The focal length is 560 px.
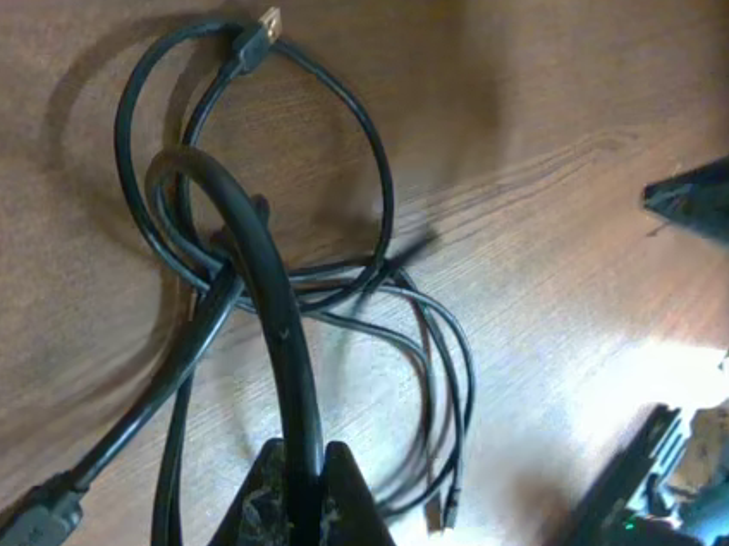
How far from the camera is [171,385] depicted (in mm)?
226

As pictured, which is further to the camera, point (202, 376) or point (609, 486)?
point (609, 486)

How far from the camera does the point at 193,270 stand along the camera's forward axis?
0.235 m

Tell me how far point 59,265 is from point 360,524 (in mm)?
183

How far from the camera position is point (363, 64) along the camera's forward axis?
308 millimetres

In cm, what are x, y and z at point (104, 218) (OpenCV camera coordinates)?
(-10.4, -2.2, 21.5)

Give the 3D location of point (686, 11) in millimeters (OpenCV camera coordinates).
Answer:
(356, -291, 647)

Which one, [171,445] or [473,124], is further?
[473,124]

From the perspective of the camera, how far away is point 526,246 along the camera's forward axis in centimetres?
43.6

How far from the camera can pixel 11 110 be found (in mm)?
189

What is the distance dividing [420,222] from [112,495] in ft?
0.736

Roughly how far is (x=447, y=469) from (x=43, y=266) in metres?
0.287

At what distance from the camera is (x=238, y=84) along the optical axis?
25.4 centimetres

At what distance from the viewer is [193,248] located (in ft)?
0.756

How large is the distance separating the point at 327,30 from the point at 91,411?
0.217m

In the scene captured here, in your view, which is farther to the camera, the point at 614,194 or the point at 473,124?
the point at 614,194

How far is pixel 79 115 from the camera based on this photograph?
0.206m
